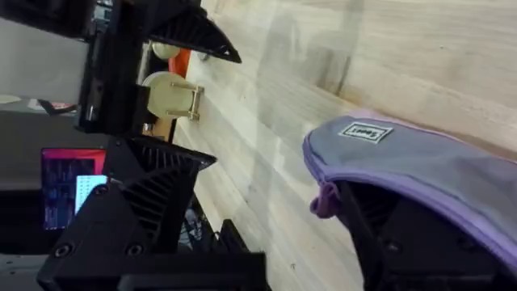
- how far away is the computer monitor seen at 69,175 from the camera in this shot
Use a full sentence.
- Looking through the camera, the computer monitor seen at 69,175 is about 71.2 inches away.
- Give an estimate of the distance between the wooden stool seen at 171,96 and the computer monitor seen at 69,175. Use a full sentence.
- The 3D distance between the wooden stool seen at 171,96 and the computer monitor seen at 69,175 comes to 58.5 inches.
